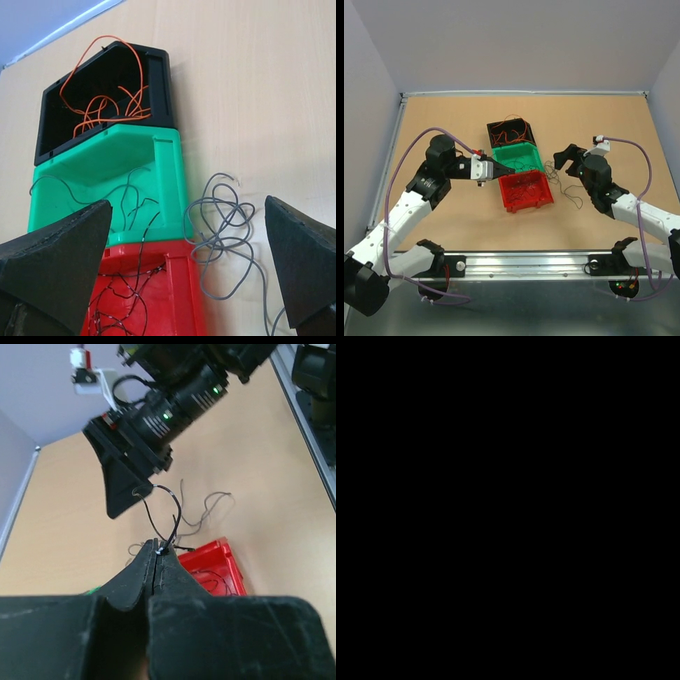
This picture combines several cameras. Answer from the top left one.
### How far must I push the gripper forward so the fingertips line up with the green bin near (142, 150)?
14 centimetres.

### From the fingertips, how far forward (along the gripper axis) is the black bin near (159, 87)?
20 centimetres.

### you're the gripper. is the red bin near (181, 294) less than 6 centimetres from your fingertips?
No.

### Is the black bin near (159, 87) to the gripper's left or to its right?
Left.

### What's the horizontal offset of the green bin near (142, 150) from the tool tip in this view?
6 centimetres to the left.

